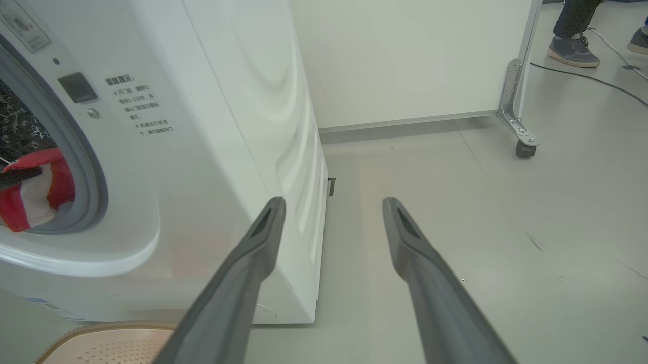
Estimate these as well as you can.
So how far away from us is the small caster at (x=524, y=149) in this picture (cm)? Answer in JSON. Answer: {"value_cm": 67.7}
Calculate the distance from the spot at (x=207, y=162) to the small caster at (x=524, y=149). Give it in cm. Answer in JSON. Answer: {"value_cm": 82.3}
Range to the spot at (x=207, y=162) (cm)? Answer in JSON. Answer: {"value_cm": 20.9}
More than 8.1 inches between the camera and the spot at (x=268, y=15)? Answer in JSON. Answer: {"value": true}
